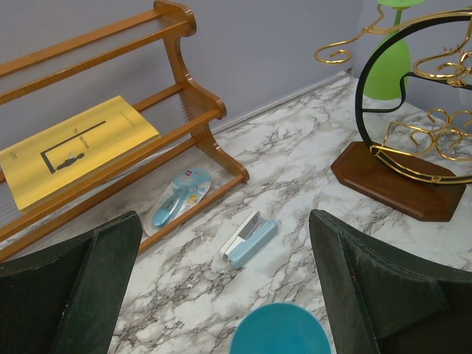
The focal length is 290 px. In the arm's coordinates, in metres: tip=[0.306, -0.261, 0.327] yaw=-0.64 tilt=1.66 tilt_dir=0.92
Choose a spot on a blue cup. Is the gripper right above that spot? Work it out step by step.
Blue cup: pixel (279, 327)
Where the gripper would land: (249, 319)
Offset right in the picture ≈ 0.026 m
Offset up in the picture ≈ 0.001 m
Picture right, in the arm's axes = (cos(yaw), sin(yaw)) = (cos(-0.64), sin(-0.64)) = (0.802, -0.597)
Picture up, in the arm's axes = (-sin(yaw), cos(yaw)) = (0.597, 0.802)
Move = offset right · picture right + offset up · picture up = 0.026 · (0.802, -0.597) + 0.001 · (0.597, 0.802) = (0.021, -0.015) m
New position = tip + move = (0.306, -0.261) + (0.021, -0.015) = (0.327, -0.276) m
Distance to move = √(0.021² + (-0.015)²) = 0.026 m
Lined up (within 0.02 m)? 0.026 ≥ 0.02, so no
